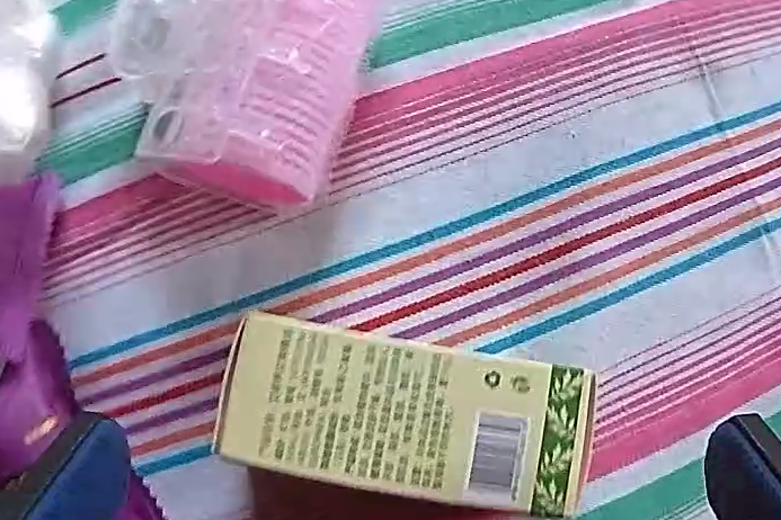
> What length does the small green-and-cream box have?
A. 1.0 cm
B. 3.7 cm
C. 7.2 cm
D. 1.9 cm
C.
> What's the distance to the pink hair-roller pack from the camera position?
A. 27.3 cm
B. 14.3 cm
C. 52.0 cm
B.
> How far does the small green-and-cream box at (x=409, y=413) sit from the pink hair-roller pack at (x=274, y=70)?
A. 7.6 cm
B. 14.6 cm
A.
